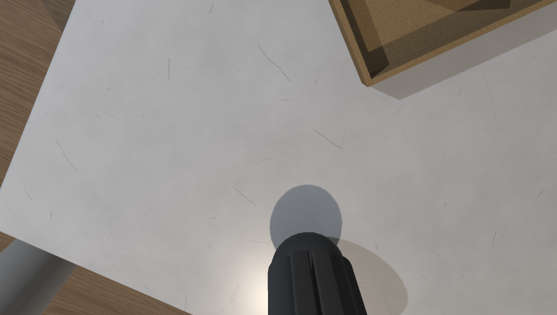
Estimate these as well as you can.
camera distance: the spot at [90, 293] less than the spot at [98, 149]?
no

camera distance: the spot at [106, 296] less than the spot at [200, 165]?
no

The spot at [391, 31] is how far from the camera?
about 0.383 m

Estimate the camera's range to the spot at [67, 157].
about 0.411 m

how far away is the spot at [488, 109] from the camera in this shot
about 0.409 m

